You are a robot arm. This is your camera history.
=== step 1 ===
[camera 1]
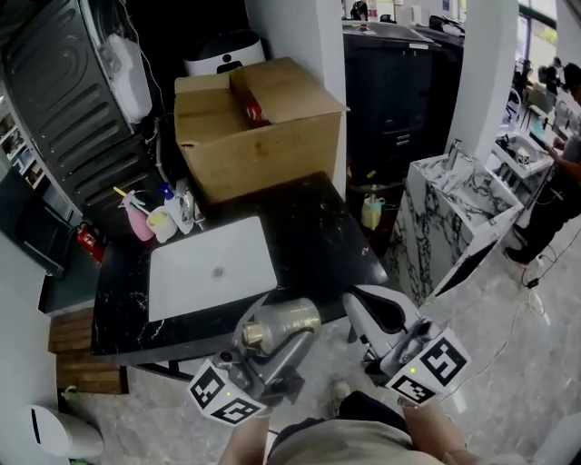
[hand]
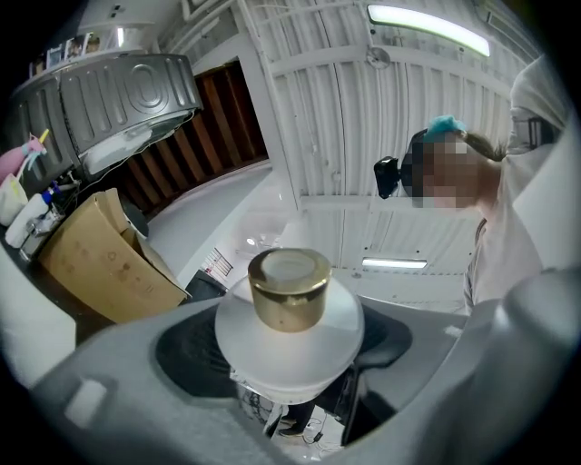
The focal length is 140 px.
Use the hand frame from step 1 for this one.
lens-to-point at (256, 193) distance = 139 centimetres
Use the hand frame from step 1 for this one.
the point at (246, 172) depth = 198 centimetres
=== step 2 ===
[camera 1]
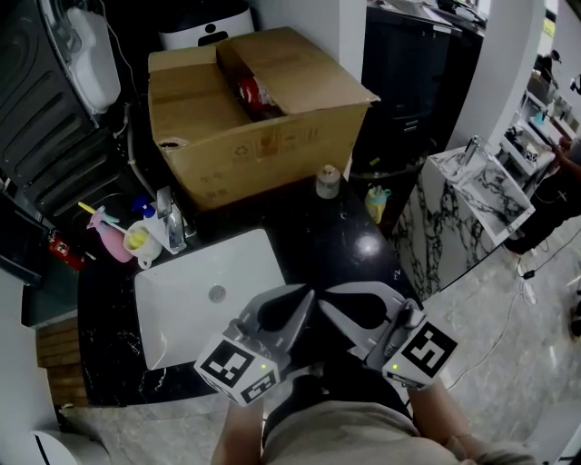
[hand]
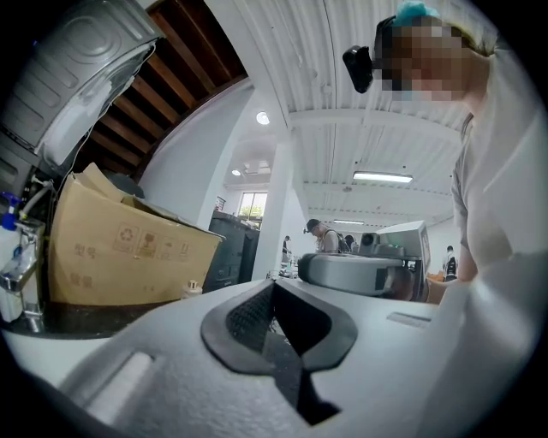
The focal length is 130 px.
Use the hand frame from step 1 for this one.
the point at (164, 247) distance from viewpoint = 95 centimetres
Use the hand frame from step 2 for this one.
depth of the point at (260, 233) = 152 centimetres
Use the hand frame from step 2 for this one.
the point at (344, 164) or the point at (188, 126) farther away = the point at (344, 164)
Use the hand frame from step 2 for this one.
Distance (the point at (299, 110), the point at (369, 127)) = 109 centimetres
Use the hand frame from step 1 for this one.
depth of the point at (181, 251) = 84 centimetres
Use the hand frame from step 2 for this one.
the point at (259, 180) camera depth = 717 centimetres
